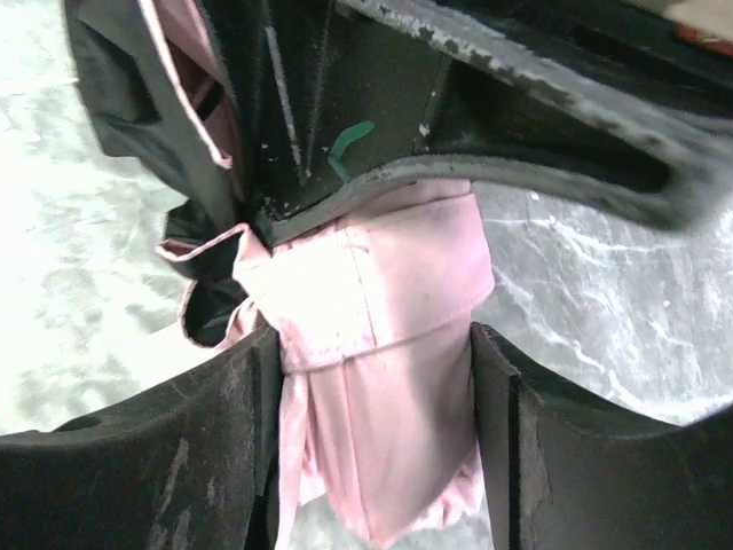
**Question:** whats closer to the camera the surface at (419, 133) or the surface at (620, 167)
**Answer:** The surface at (620, 167).

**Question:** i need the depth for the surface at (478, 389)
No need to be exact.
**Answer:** 127 mm.

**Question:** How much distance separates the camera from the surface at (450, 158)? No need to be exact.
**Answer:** 68 mm.

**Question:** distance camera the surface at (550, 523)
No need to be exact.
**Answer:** 70 mm.

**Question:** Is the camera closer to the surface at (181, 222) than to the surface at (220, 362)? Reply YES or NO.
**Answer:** NO.

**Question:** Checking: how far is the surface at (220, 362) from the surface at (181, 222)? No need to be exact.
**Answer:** 50 mm.

